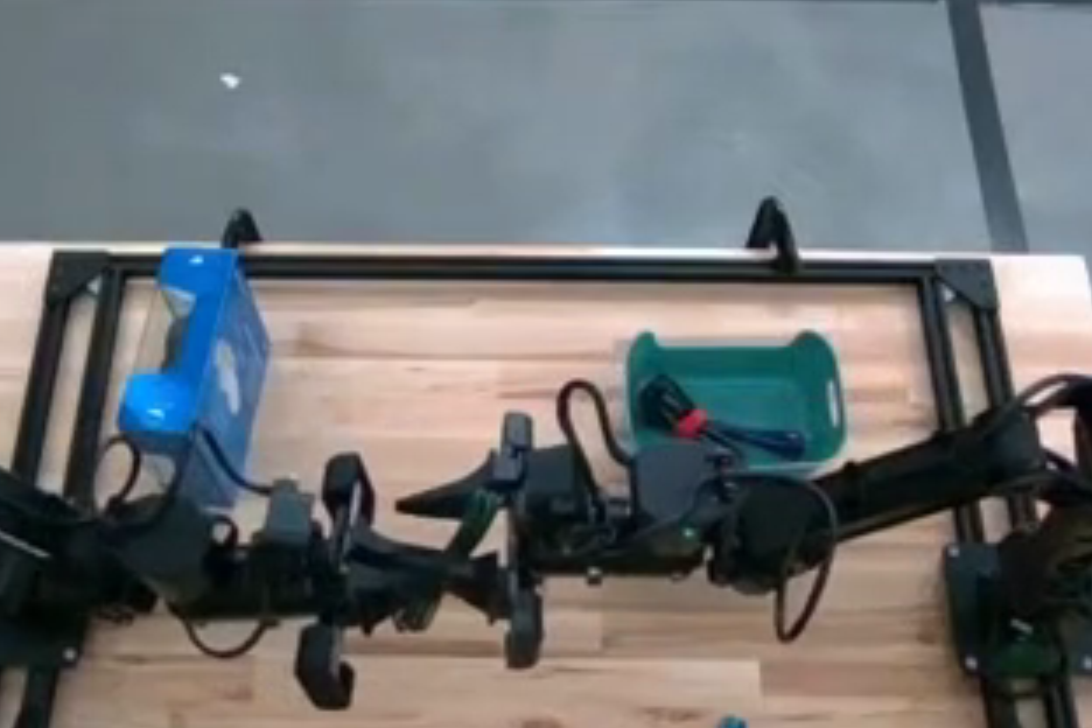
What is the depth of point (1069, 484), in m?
0.68
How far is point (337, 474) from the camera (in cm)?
82.9
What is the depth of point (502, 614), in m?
0.76
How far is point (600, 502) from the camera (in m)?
0.77
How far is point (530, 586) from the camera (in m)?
0.72
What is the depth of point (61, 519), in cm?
77.7
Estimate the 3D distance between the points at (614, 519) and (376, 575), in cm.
17.2
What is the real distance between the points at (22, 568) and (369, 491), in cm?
30.0
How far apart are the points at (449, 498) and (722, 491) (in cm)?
19.6
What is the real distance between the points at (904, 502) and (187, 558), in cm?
46.7
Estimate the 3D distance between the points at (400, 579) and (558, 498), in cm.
14.6
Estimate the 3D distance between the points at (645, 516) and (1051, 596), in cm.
39.0
